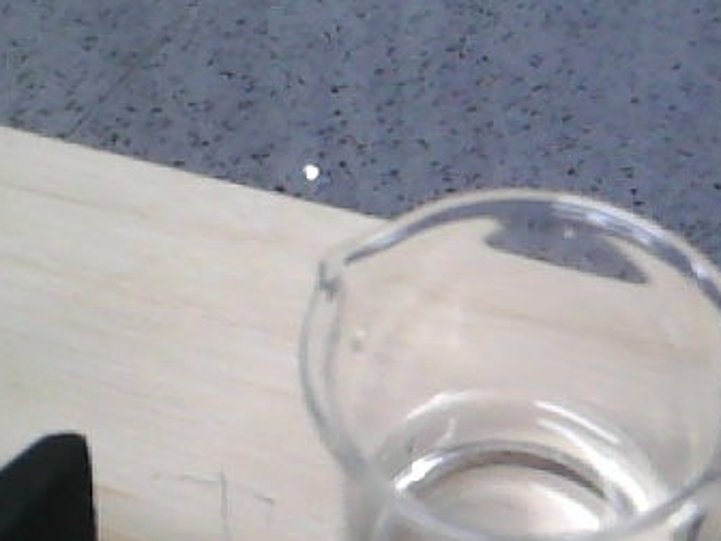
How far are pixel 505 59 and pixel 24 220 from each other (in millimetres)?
138

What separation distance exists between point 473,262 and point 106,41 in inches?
5.88

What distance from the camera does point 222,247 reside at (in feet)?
0.699

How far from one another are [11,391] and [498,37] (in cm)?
17.3

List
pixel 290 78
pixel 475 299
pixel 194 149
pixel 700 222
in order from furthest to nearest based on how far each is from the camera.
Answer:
pixel 290 78 → pixel 194 149 → pixel 700 222 → pixel 475 299

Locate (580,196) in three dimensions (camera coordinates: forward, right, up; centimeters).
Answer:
(24.1, 5.1, 1.7)

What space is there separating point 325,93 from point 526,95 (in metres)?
0.054

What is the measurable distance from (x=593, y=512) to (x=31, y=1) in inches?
9.33

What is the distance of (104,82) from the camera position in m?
0.288

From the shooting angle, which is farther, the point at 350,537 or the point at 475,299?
the point at 475,299

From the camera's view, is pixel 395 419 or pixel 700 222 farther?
pixel 700 222

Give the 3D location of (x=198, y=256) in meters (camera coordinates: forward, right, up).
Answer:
(0.212, -0.032, 0.003)

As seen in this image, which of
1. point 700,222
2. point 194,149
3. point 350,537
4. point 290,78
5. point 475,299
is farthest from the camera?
point 290,78

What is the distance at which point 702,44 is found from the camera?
0.293 meters

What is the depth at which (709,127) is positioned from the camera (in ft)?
0.870

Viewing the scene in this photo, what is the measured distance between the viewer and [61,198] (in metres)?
0.226

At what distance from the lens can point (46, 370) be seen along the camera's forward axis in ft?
0.632

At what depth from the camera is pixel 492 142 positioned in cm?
26.4

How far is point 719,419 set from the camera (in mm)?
177

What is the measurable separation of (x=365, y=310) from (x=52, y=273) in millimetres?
104

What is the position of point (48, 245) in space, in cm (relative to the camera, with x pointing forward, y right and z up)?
(21.6, -6.2, 0.5)

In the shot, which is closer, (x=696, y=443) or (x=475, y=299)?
(x=696, y=443)

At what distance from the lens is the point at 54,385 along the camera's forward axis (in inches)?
7.49
